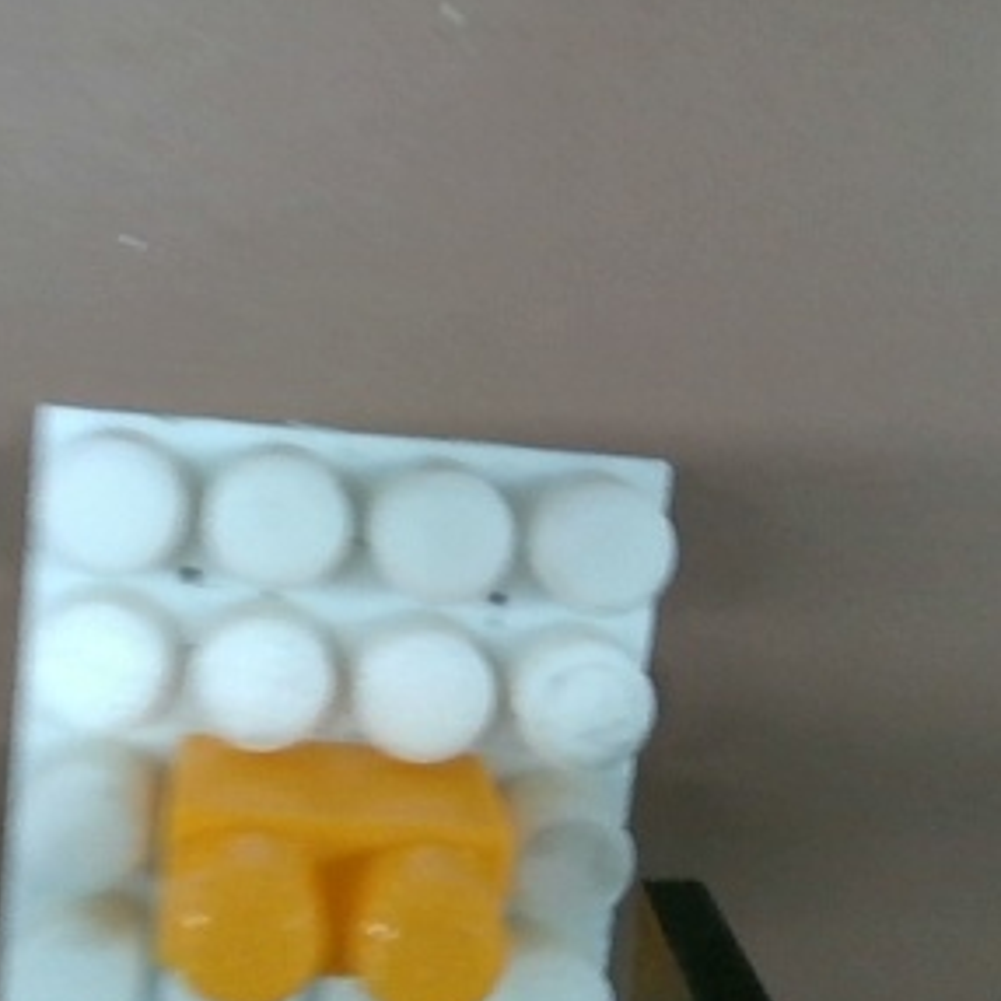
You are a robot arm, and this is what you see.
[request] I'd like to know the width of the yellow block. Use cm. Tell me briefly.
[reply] About 4.0 centimetres, judging by the image.
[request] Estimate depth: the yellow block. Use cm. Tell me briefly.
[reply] 23.8 centimetres from the camera.
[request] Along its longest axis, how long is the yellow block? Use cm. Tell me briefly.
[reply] Around 5.9 centimetres long.
